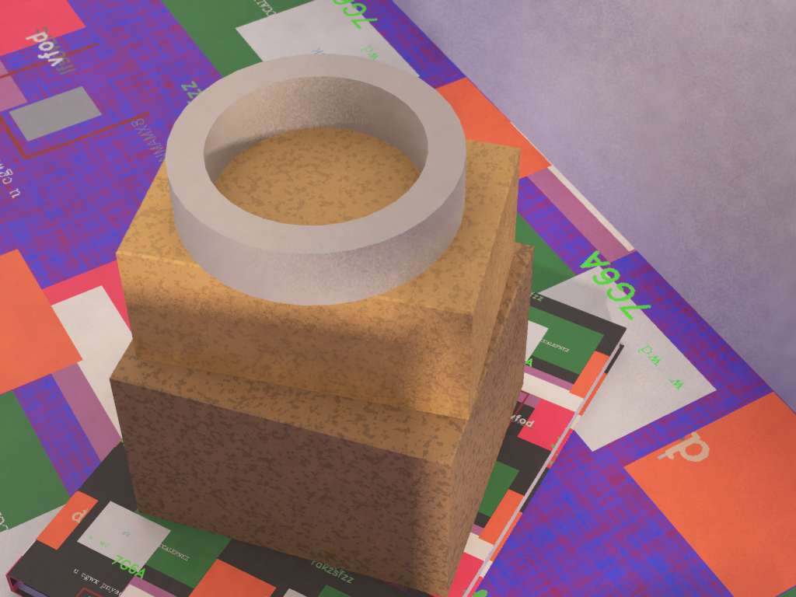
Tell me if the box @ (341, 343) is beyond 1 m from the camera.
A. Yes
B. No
B. No
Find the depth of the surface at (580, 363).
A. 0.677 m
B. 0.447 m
A. 0.677 m
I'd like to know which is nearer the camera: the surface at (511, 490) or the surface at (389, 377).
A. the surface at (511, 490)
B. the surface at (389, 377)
B. the surface at (389, 377)
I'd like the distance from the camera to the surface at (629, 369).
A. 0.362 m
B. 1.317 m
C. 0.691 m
C. 0.691 m
